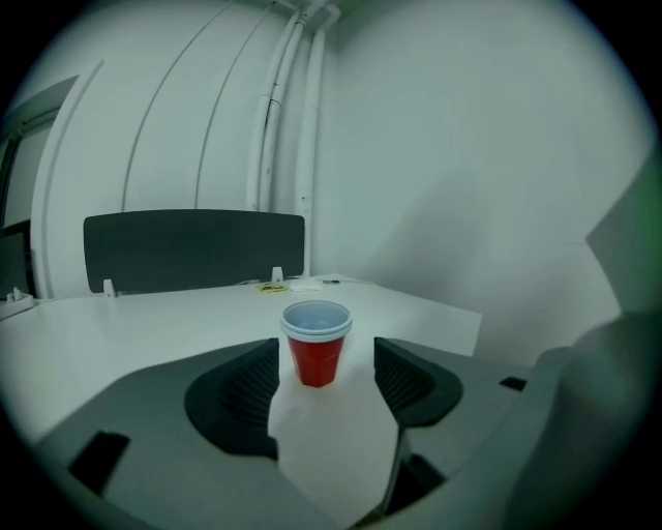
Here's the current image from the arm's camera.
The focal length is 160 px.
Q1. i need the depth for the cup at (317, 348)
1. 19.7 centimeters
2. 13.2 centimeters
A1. 2.

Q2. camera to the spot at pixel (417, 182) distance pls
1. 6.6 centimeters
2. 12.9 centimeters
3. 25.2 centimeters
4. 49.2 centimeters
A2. 4.

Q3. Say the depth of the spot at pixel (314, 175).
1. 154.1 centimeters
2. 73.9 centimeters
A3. 2.

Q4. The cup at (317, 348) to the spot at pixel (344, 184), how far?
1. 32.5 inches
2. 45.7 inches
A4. 1.

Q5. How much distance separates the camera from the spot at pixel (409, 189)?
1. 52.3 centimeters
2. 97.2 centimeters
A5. 1.

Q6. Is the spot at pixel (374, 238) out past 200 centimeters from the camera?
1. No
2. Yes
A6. 1.

